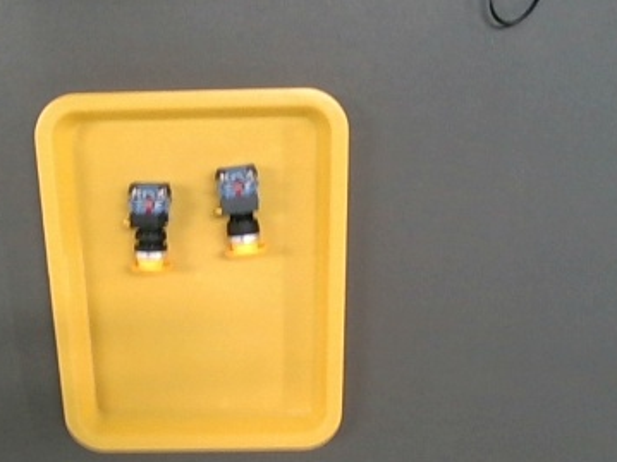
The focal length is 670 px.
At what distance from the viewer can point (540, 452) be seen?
0.686m

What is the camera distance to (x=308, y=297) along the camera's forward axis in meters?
0.632

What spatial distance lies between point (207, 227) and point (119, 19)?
193mm

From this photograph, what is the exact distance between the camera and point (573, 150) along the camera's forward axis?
629 mm

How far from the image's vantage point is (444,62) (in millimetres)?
604

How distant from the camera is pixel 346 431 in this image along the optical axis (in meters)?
0.663

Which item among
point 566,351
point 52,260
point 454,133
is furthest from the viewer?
point 566,351

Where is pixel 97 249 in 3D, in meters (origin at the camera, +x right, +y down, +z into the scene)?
(-0.196, 0.017, 0.603)

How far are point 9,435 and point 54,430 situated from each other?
4.7cm

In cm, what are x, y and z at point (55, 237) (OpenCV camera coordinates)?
(-22.4, 0.5, 57.1)

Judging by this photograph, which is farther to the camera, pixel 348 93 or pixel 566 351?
pixel 566 351

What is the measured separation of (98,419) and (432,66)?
45.2cm

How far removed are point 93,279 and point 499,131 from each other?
1.280ft

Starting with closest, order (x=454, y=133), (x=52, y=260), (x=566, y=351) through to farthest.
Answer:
(x=52, y=260), (x=454, y=133), (x=566, y=351)

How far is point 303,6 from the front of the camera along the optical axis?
584 millimetres

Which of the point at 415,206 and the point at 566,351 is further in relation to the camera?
the point at 566,351

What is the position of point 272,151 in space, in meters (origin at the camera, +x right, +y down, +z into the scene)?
(-0.033, -0.069, 0.603)

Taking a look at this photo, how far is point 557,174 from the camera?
2.073ft

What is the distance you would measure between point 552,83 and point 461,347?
0.821 feet

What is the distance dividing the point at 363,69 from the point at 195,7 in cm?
15.3

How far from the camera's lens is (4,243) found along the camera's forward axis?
59.5 centimetres

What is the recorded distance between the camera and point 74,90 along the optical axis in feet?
1.893

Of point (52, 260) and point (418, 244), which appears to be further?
point (418, 244)
